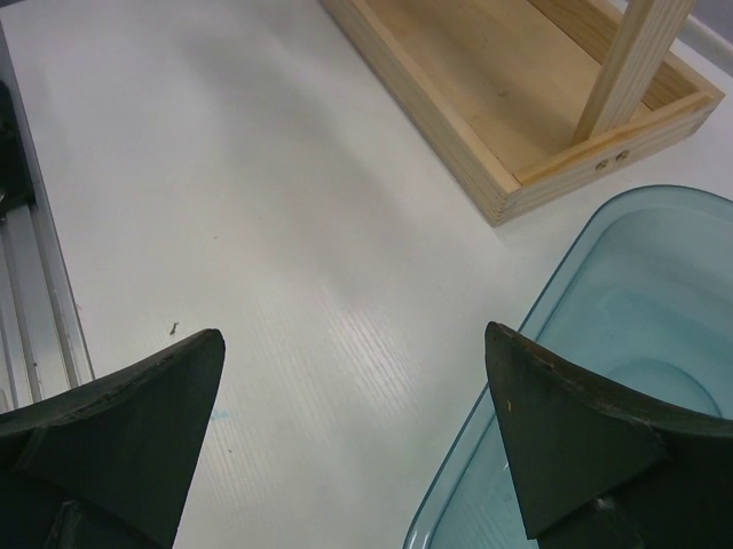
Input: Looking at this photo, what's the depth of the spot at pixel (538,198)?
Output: Its depth is about 40.4cm.
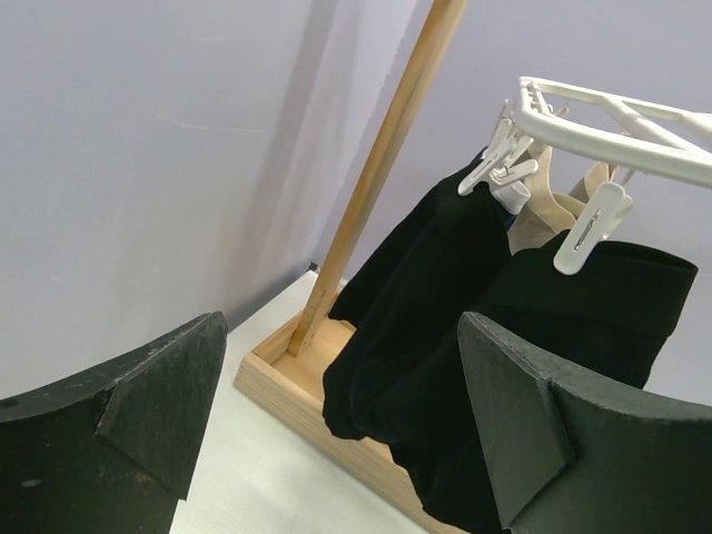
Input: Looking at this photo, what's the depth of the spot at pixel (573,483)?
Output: Its depth is about 7.3cm.
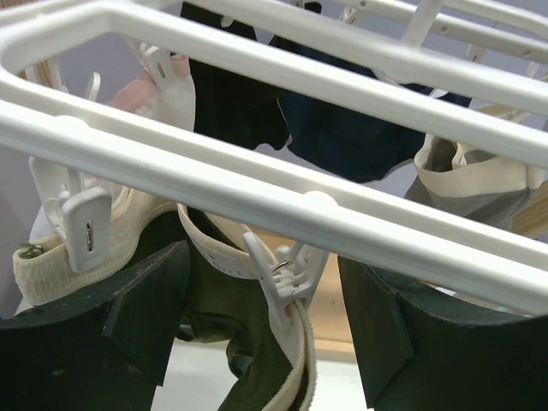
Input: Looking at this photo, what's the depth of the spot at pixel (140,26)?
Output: Its depth is about 15.4cm.
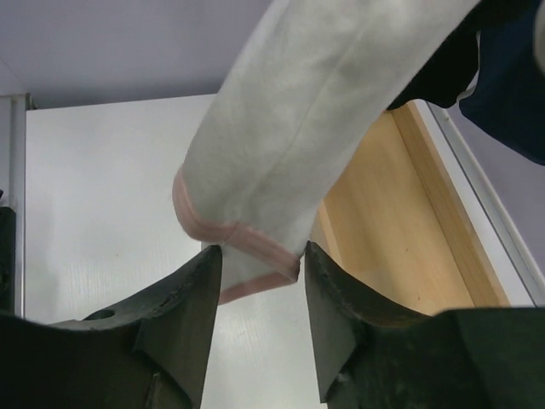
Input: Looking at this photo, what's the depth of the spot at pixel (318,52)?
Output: Its depth is about 11.7cm.
